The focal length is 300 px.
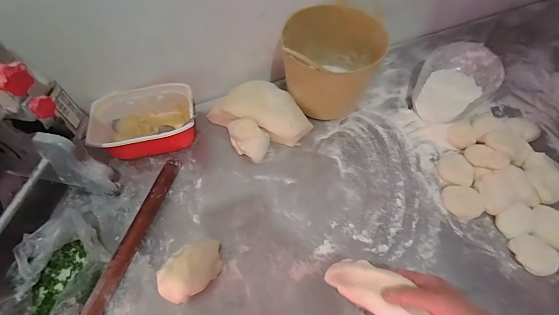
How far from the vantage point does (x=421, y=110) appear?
66.2 cm

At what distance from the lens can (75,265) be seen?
500mm

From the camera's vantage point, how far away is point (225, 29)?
711mm

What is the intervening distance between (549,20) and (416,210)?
2.222ft

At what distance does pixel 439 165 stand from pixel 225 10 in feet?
1.879

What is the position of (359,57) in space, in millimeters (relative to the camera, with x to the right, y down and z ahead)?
(175, -219, 669)

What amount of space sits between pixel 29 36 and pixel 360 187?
0.674 metres

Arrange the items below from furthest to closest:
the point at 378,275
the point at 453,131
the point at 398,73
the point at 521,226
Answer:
the point at 398,73
the point at 453,131
the point at 521,226
the point at 378,275

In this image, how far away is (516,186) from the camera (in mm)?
549

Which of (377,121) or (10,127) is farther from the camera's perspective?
(377,121)

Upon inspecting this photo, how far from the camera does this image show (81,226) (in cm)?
48.0

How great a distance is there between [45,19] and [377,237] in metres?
0.730

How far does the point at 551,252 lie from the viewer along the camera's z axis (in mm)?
501

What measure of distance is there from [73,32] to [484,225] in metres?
0.853

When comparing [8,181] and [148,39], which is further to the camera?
[148,39]

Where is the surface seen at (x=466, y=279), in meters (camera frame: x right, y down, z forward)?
(0.296, 0.194, 0.488)

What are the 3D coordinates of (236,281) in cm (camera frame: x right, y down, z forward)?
(-7.0, 20.3, 48.3)

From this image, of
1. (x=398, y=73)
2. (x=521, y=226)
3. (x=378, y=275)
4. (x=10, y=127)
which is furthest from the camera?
(x=398, y=73)

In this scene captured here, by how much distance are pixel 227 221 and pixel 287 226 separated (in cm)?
10.9

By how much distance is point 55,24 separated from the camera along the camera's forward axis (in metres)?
0.561

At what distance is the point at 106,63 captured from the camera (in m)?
0.639

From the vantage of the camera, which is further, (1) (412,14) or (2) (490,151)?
(1) (412,14)

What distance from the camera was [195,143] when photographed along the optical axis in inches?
25.26
